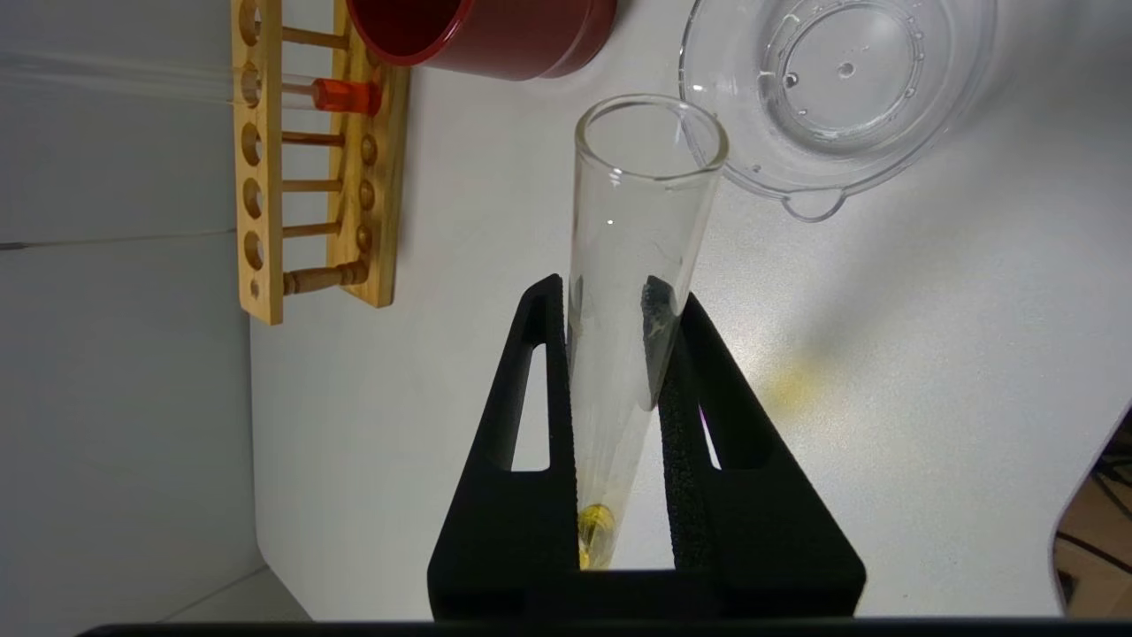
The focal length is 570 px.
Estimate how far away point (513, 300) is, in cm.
32.3
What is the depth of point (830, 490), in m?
0.231
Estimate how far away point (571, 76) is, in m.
0.271
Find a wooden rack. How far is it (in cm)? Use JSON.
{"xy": [363, 140], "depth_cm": 36.1}
